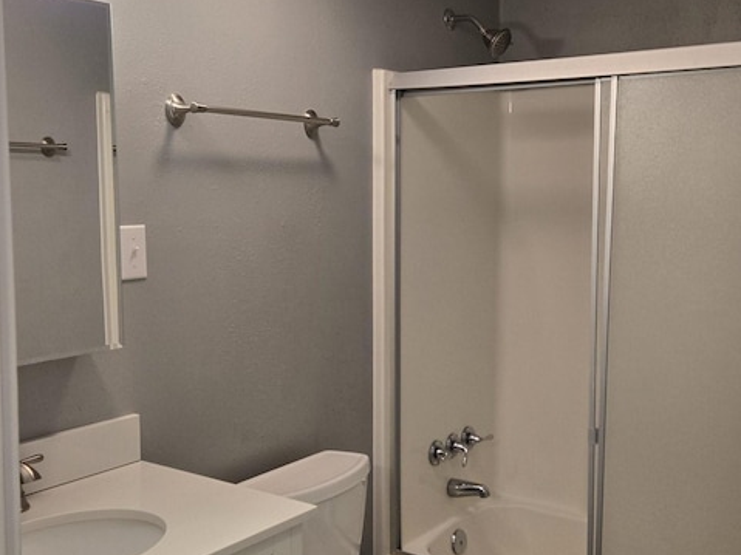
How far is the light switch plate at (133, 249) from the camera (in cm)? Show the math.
Endpoints: (132, 224), (134, 281)
Real size ≈ 13.2 cm
Apparent size = sqrt((134 - 132)^2 + (281 - 224)^2) = 57 px
Focal length ≈ 900 px
Depth = focal length * real size / apparent size = 900 * 13.2 / 57 = 208.4 cm
